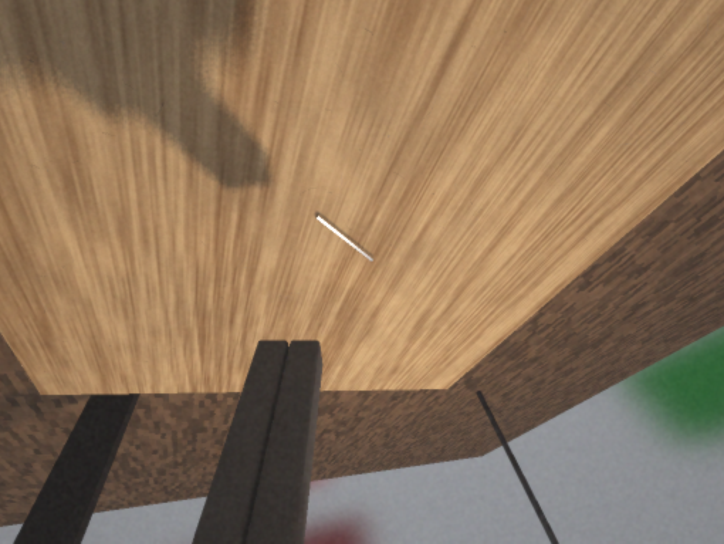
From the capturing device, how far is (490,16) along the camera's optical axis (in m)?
0.138

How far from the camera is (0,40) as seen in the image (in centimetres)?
11.1

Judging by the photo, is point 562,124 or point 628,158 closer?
point 562,124

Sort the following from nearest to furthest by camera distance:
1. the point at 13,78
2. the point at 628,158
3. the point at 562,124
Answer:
1. the point at 13,78
2. the point at 562,124
3. the point at 628,158

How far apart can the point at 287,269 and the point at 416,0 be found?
0.586 ft

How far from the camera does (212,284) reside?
0.713 feet

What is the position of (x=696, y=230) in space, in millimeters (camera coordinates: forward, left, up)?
(1600, -1944, 239)

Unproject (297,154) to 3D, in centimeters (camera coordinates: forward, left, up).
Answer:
(16.4, 3.9, 7.1)

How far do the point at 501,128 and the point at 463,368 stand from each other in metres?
0.350

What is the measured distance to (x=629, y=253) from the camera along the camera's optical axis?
63.84 inches

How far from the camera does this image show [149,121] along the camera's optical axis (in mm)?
139

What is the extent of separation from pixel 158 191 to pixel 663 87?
330 mm

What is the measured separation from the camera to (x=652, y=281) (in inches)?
75.09

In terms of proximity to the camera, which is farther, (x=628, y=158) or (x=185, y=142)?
(x=628, y=158)

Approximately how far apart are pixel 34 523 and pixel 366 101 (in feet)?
5.649

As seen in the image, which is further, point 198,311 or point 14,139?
point 198,311

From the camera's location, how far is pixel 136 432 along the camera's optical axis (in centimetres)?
190.4

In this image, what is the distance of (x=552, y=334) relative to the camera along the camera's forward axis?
2.162 metres

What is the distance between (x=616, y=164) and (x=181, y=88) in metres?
0.301

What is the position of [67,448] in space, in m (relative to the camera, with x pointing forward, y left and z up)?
(1.124, 1.219, -0.727)

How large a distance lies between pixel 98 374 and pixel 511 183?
1.338 ft

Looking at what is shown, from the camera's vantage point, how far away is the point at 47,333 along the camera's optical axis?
0.712 feet

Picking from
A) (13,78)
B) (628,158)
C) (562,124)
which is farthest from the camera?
(628,158)
